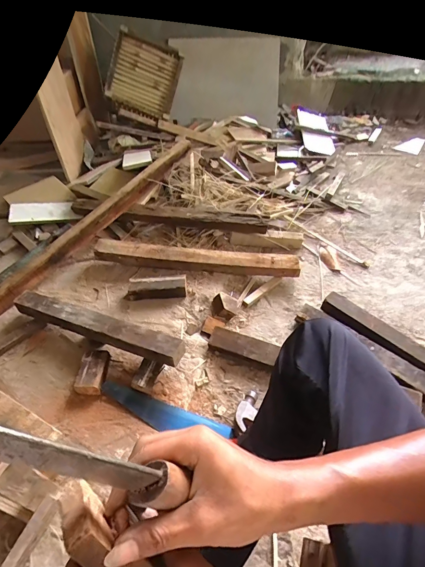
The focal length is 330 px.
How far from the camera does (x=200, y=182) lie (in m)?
1.306

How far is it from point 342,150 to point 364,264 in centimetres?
92.4

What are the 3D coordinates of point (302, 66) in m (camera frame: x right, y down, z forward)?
(0.546, -1.315, 2.023)

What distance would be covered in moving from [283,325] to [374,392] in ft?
1.664

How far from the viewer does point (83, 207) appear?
1.291 meters

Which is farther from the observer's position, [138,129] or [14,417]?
[138,129]

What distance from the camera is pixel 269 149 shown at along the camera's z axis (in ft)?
5.707

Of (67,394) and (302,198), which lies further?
(302,198)

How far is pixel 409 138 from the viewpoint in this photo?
1.894 metres

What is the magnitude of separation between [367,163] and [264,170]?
61.4cm

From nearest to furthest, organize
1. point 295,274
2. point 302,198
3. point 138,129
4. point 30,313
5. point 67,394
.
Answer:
point 67,394, point 30,313, point 295,274, point 302,198, point 138,129

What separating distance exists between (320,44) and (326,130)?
627mm

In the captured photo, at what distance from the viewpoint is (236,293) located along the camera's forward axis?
3.492ft

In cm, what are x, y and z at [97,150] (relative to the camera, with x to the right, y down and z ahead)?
(-58.9, -68.2, 171.4)

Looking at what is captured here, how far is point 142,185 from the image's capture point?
1243mm

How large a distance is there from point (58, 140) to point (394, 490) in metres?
1.573

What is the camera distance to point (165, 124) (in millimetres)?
1674

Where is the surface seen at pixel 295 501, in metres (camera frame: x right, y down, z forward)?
(0.061, 0.162, 0.249)

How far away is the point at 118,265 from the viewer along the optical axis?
1.135 meters

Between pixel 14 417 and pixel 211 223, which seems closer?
pixel 14 417

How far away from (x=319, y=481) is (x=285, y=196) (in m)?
1.253

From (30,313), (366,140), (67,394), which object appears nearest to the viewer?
(67,394)

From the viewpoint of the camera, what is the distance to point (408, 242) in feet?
4.128
